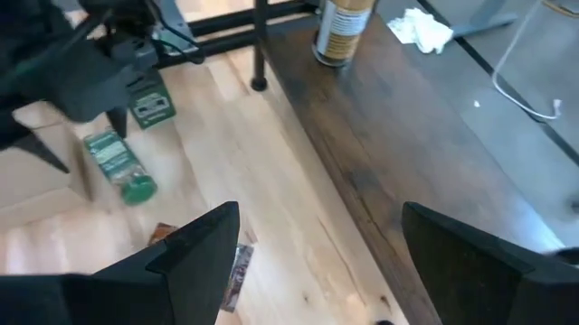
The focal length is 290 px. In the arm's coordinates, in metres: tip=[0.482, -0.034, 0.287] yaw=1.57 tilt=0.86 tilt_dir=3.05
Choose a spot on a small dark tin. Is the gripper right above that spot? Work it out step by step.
Small dark tin: pixel (148, 105)
Where the gripper would land: (278, 288)
Offset right in the picture: about -0.195 m
Offset up in the picture: about 0.238 m
Picture right, in the arm's axes = (cos(yaw), sin(yaw)) = (cos(1.57), sin(1.57)) = (0.001, 1.000)
Picture up, in the arm's axes = (-sin(yaw), cos(yaw)) = (-1.000, 0.001)
Move = offset right * picture right + offset up * picture up = -0.195 * (0.001, 1.000) + 0.238 * (-1.000, 0.001) = (-0.238, -0.195) m
Goal = tip + move = (0.482, -0.034) + (-0.238, -0.195) = (0.244, -0.229) m
Distance to move = sqrt((-0.238)^2 + (-0.195)^2) = 0.308 m
Lined up (within 0.02 m)? 0.308 >= 0.02, so no
